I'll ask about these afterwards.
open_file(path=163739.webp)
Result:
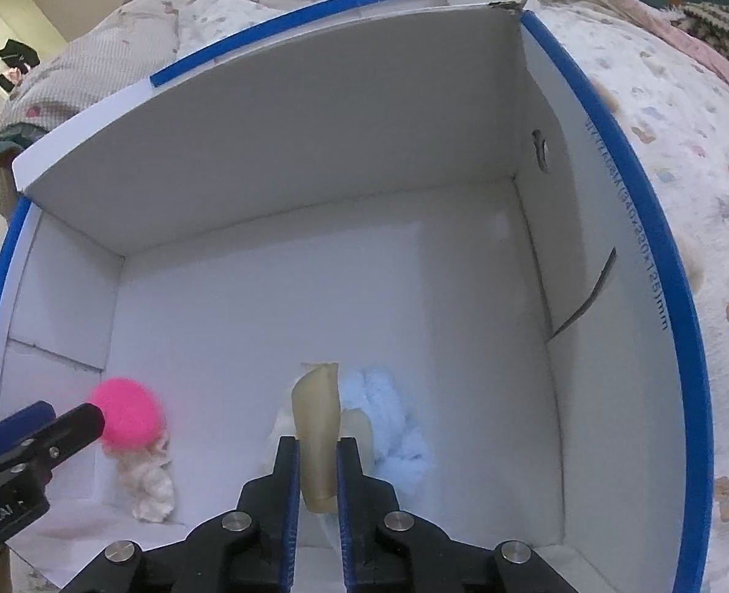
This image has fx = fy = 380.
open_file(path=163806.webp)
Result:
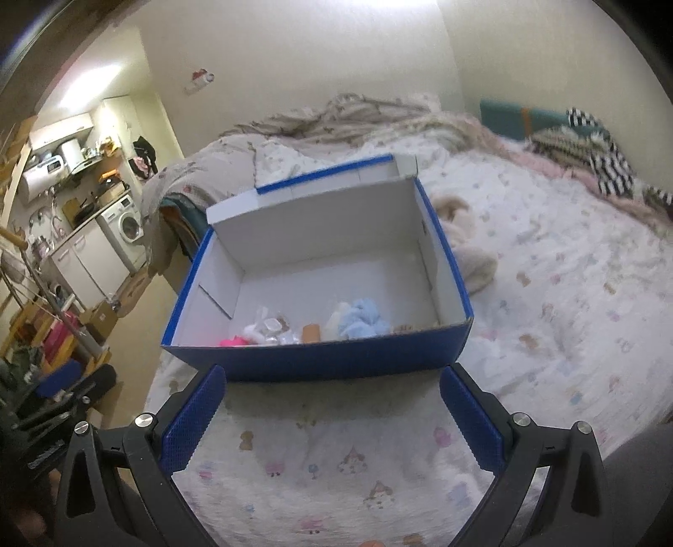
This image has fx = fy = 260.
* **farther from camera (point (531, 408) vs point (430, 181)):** Point (430, 181).
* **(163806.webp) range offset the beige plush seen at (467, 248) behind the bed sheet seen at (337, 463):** 0.107 m.
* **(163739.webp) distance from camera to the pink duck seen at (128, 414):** 0.184 m.
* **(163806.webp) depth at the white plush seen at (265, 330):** 0.340 m.
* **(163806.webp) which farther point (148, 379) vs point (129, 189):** Point (129, 189).
